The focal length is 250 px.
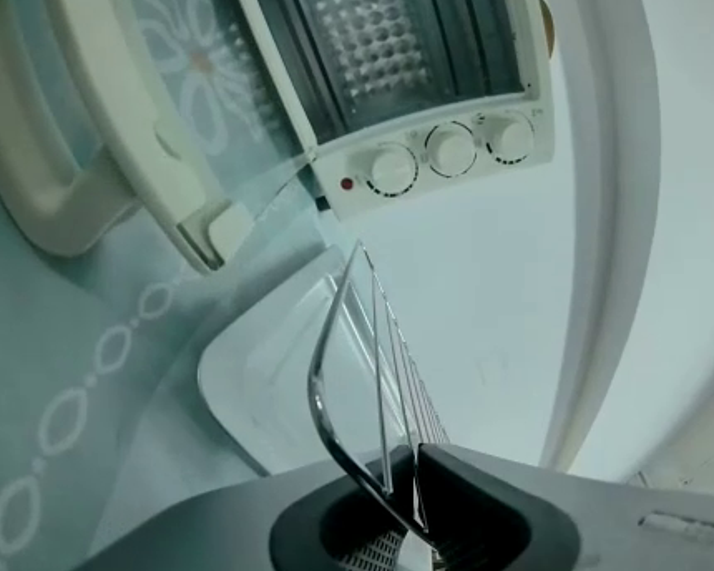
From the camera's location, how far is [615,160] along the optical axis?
425mm

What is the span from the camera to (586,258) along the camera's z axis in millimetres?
565

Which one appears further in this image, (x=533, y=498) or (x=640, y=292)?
(x=640, y=292)

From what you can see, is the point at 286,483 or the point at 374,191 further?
the point at 374,191

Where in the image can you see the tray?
(263, 370)

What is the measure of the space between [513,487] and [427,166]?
24.8cm

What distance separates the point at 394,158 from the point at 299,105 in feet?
0.315

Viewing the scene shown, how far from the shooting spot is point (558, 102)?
0.408m

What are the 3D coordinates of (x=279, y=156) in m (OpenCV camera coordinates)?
(-0.070, -0.113, 0.216)

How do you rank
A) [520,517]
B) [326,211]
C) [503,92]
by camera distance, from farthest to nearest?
[326,211] → [503,92] → [520,517]

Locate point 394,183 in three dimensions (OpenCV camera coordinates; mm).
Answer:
(32, -95, 226)

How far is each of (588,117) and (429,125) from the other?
599mm

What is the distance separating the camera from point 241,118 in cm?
17.0

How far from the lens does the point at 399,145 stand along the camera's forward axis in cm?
21.5

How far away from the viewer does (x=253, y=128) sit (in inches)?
7.22

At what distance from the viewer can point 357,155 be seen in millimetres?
222

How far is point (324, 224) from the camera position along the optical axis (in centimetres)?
30.0

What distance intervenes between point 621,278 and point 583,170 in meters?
0.363
